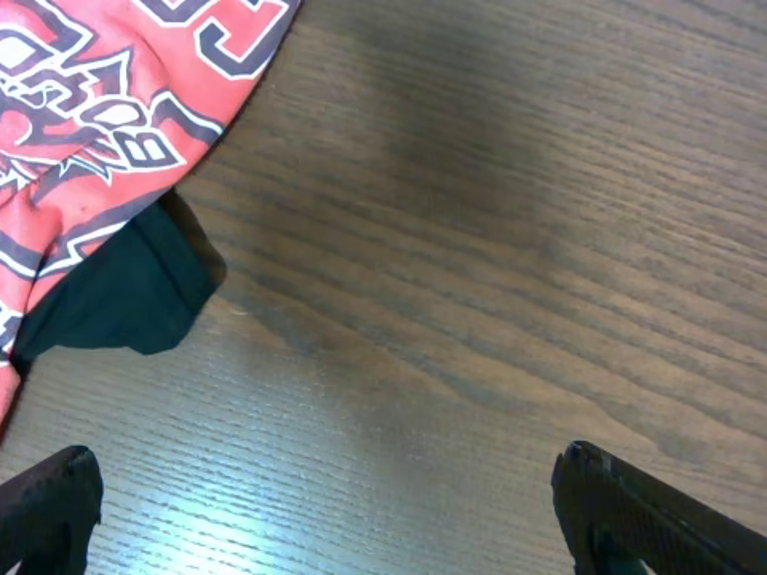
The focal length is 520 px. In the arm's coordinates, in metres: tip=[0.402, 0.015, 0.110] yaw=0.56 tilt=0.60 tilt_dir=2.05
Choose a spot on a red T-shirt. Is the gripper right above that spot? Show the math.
Red T-shirt: pixel (16, 114)
Where the gripper would land: (309, 412)
Offset right in the image: about -0.114 m
Offset up in the image: about 0.113 m
Image right, in the arm's axes = (cos(yaw), sin(yaw)) = (cos(0.56), sin(0.56)) = (0.847, 0.531)
Image up, in the arm's axes = (-sin(yaw), cos(yaw)) = (-0.531, 0.847)
Move = offset right * image right + offset up * image up = -0.114 * (0.847, 0.531) + 0.113 * (-0.531, 0.847) = (-0.157, 0.035) m
Target = tip + move = (0.402, 0.015) + (-0.157, 0.035) = (0.245, 0.050) m
Distance to move = sqrt((-0.157)^2 + 0.035^2) = 0.161 m
Lined up (within 0.02 m)? 0.161 >= 0.02, so no
